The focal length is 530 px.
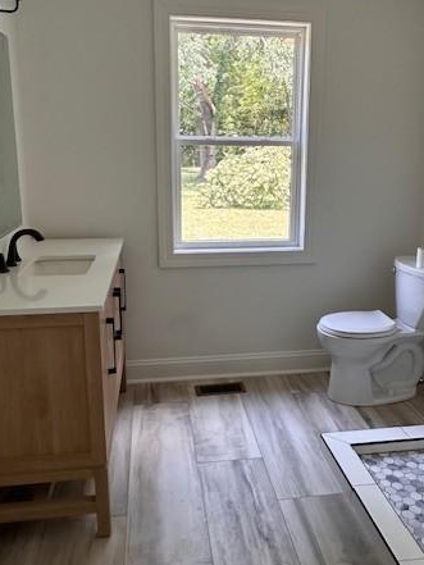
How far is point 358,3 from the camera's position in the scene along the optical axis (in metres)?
2.87

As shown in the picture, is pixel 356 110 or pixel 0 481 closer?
pixel 0 481

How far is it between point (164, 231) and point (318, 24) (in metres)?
1.44

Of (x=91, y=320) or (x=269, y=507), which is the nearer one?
(x=91, y=320)

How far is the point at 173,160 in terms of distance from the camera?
9.82 feet

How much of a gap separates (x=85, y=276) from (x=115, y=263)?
0.29 m

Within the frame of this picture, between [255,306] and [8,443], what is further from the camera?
[255,306]

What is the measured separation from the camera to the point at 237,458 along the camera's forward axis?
8.07 ft

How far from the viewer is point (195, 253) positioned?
3.09 metres

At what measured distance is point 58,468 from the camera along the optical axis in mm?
1928

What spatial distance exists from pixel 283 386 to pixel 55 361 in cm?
166

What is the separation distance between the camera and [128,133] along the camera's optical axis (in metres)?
2.89

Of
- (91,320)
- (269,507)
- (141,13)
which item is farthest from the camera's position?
(141,13)

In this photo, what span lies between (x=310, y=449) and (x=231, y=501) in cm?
52

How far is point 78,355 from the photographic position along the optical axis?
1.82m

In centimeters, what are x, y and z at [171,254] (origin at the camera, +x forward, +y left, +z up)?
(305, 23, 16)

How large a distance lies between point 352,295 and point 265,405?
2.96 ft

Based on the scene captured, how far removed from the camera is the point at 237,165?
3.08m

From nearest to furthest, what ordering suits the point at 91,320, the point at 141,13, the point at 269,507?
the point at 91,320, the point at 269,507, the point at 141,13

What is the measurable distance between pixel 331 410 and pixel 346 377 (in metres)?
0.20

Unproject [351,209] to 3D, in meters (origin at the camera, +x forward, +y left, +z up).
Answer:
(3.15, -0.84, 0.44)

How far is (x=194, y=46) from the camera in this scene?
2.91m

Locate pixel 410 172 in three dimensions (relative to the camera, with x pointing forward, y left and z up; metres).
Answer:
(3.13, -1.21, 0.67)
